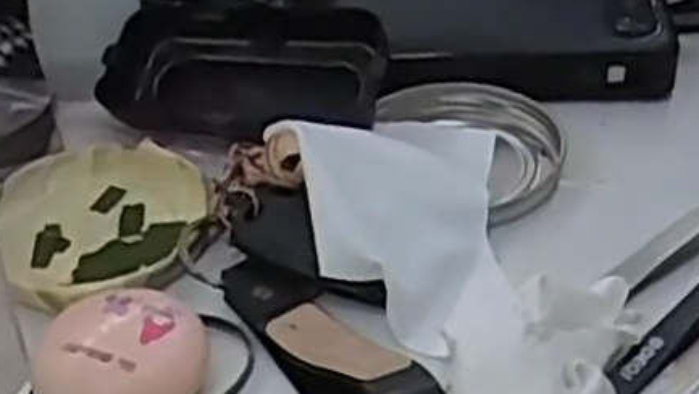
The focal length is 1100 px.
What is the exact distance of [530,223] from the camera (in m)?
0.384

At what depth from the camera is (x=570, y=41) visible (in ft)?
1.398

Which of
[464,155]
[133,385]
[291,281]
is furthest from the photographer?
[464,155]

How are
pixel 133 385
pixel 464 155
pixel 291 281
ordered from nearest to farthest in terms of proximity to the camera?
pixel 133 385 < pixel 291 281 < pixel 464 155

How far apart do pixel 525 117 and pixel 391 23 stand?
66 millimetres

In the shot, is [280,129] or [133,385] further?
[280,129]

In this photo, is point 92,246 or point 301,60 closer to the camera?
point 92,246

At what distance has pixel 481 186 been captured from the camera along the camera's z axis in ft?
1.244

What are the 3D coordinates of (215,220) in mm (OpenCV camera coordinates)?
(-45, 8, 375)

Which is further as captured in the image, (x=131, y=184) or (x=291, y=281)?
(x=131, y=184)

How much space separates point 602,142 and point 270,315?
5.91 inches

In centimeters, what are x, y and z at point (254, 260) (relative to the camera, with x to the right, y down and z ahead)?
(-3.0, 2.0, 35.5)

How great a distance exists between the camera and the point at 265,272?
1.157 feet

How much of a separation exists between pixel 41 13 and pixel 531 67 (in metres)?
0.196

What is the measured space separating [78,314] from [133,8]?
16.5 centimetres

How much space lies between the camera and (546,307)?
313 millimetres

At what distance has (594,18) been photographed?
17.30 inches

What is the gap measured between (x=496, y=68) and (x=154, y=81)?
135 mm

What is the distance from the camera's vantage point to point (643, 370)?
0.317 meters

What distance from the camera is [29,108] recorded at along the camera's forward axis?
0.429 m

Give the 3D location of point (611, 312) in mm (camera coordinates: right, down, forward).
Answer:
(77, 34, 324)

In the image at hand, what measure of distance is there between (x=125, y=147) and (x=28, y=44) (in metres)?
0.081

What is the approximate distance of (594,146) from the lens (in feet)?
1.349
